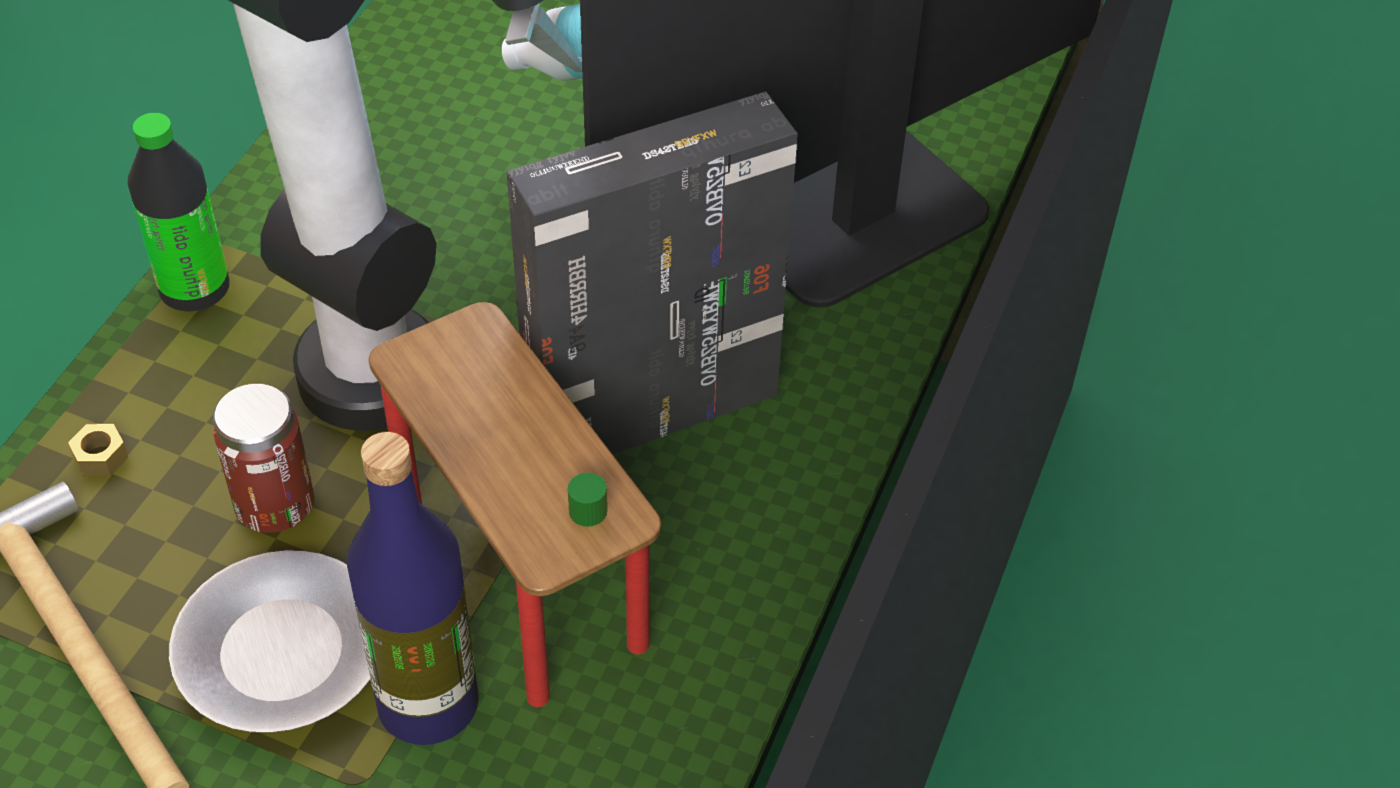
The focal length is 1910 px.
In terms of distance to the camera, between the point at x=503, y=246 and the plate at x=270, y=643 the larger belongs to the point at x=503, y=246.
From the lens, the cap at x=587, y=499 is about 131 centimeters away.
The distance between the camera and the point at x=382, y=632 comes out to 130 centimeters.
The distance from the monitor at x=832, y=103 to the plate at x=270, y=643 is 65 centimeters.
